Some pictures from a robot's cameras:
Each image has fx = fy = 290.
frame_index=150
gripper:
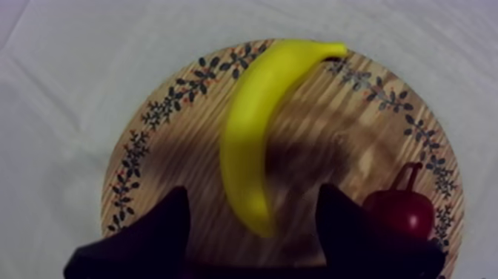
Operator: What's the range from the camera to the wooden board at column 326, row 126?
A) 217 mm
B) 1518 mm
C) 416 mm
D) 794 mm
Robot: A) 217 mm
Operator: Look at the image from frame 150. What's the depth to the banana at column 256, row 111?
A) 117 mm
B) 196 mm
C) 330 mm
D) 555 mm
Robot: B) 196 mm
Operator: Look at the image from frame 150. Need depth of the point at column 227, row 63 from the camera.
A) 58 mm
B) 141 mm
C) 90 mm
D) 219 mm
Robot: D) 219 mm
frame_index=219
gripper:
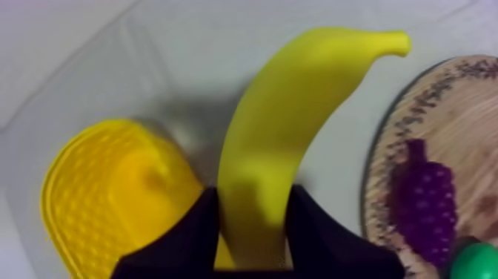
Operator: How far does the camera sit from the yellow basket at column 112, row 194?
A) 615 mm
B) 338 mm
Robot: B) 338 mm
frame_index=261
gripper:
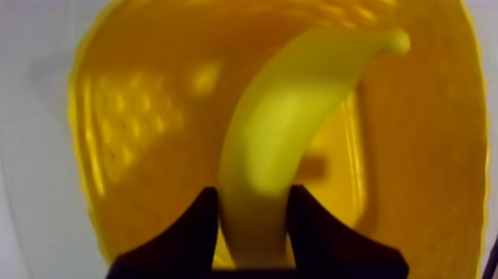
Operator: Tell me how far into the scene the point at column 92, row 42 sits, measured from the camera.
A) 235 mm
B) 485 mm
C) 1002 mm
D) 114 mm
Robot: D) 114 mm
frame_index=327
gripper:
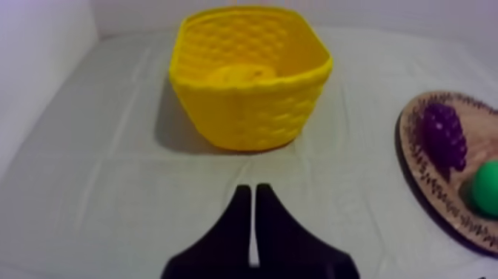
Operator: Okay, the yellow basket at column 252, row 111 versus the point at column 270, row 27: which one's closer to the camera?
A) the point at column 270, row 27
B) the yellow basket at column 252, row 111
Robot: B) the yellow basket at column 252, row 111
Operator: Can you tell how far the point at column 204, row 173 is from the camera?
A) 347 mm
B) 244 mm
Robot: A) 347 mm
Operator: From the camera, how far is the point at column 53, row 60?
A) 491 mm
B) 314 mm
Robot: A) 491 mm
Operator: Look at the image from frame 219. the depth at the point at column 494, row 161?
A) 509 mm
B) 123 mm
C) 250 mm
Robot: C) 250 mm
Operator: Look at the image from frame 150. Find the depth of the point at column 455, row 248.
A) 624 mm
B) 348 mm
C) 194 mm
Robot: C) 194 mm
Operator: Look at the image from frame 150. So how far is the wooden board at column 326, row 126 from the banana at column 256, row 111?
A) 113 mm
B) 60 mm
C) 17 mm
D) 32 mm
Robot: B) 60 mm
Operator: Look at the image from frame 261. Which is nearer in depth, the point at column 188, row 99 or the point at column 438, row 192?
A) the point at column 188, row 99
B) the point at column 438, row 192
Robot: B) the point at column 438, row 192
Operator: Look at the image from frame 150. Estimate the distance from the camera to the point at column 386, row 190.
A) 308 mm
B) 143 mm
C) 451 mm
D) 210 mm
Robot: D) 210 mm
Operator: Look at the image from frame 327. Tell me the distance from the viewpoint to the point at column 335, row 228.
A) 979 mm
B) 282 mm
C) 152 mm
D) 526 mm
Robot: B) 282 mm
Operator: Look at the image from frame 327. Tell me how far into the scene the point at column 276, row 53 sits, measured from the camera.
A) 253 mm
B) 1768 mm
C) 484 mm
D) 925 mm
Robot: C) 484 mm
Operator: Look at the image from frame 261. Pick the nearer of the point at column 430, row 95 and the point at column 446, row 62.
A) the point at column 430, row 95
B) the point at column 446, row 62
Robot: B) the point at column 446, row 62
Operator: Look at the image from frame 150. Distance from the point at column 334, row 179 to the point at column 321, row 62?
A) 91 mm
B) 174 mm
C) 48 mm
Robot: A) 91 mm
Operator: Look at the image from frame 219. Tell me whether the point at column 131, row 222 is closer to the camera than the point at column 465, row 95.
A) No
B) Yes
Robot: A) No
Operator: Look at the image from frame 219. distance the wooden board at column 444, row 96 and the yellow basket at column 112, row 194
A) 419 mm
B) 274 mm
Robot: A) 419 mm
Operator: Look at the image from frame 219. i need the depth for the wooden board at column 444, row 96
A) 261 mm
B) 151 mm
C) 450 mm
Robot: A) 261 mm
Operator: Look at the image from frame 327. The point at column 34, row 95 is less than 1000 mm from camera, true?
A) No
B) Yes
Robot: B) Yes
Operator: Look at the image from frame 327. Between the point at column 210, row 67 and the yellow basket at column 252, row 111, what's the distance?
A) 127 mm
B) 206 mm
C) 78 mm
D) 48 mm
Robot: B) 206 mm
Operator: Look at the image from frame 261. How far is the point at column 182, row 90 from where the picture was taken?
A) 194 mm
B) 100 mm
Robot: A) 194 mm
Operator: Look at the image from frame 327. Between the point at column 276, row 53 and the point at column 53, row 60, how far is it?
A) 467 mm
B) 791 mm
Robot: A) 467 mm
